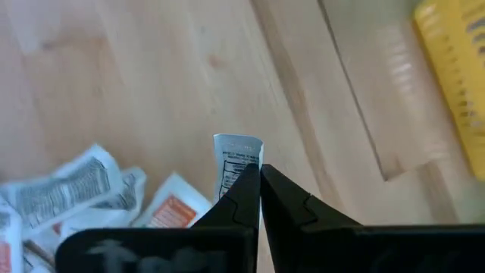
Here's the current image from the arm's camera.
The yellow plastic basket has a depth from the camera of 14.4cm.
